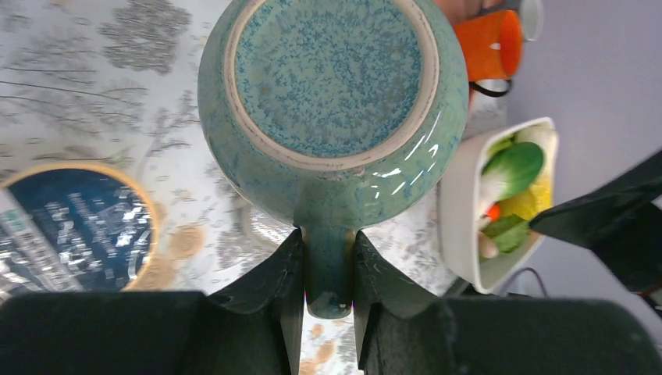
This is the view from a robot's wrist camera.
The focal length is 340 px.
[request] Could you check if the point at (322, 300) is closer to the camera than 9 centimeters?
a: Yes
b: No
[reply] b
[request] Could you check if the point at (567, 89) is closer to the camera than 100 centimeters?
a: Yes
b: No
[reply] a
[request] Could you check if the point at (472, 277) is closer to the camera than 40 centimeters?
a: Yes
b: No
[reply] b
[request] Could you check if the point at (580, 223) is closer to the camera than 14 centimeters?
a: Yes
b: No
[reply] b
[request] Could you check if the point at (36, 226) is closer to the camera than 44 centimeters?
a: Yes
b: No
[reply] a
